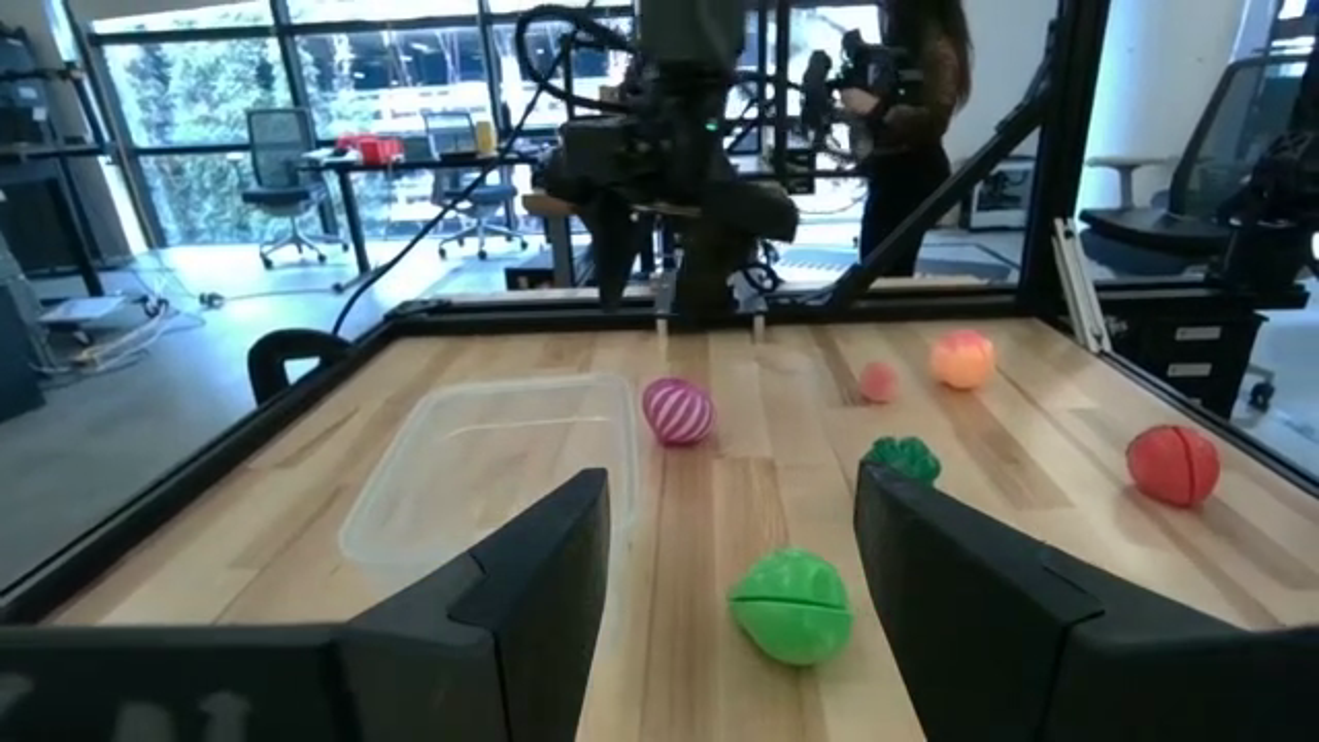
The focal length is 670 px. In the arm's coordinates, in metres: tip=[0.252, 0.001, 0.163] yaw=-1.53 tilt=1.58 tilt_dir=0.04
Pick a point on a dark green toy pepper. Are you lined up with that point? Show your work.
Dark green toy pepper: pixel (918, 456)
Going straight down, the gripper lands: below the image
Gap right in the image ≈ 0.133 m
Gap up in the image ≈ 0.260 m
Image right, in the arm's axes = (cos(yaw), sin(yaw)) = (cos(-1.53), sin(-1.53)) = (0.041, -0.999)
Image up, in the arm's axes = (-sin(yaw), cos(yaw)) = (0.999, 0.041)
Move = gap right · image right + gap up · image up = 0.133 · (0.041, -0.999) + 0.260 · (0.999, 0.041) = (0.265, -0.122) m
New position = tip + move = (0.252, 0.001) + (0.265, -0.122) = (0.517, -0.121) m
Length of the move = √(0.265² + (-0.122)²) = 0.292 m
Lined up (within 0.02 m)? 0.292 ≥ 0.02, so no
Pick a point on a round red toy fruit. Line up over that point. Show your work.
Round red toy fruit: pixel (1175, 466)
Going straight down, the gripper lands: below the image
Gap right in the image ≈ 0.288 m
Gap up in the image ≈ 0.260 m
Image right, in the arm's axes = (cos(yaw), sin(yaw)) = (cos(-1.53), sin(-1.53)) = (0.041, -0.999)
Image up, in the arm's axes = (-sin(yaw), cos(yaw)) = (0.999, 0.041)
Move = gap right · image right + gap up · image up = 0.288 · (0.041, -0.999) + 0.260 · (0.999, 0.041) = (0.272, -0.277) m
New position = tip + move = (0.252, 0.001) + (0.272, -0.277) = (0.524, -0.276) m
Length of the move = √(0.272² + (-0.277)²) = 0.388 m
Lined up before moving (within 0.02 m)? 0.388 ≥ 0.02, so no
